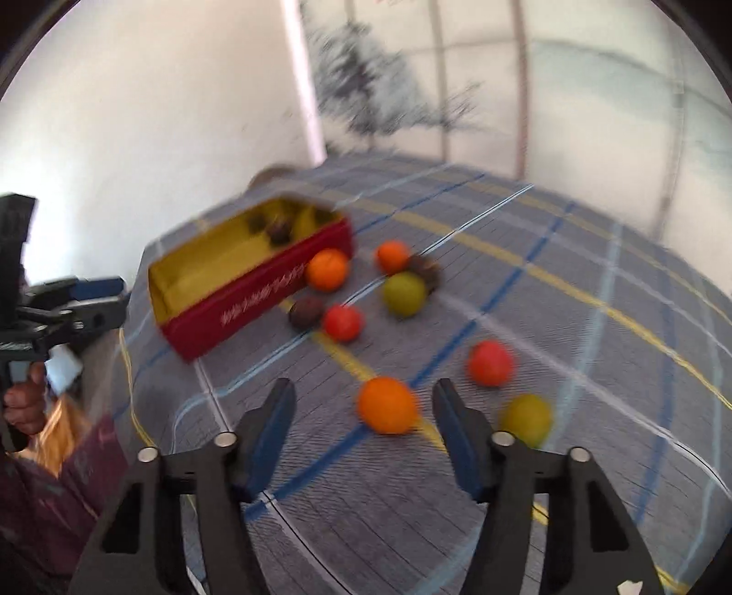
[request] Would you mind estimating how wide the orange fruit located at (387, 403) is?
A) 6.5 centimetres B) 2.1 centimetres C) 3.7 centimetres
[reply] C) 3.7 centimetres
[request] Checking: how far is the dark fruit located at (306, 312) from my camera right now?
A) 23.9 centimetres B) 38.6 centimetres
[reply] A) 23.9 centimetres
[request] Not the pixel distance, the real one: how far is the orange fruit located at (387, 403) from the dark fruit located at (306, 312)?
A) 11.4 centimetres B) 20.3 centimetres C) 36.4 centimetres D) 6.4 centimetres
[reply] A) 11.4 centimetres
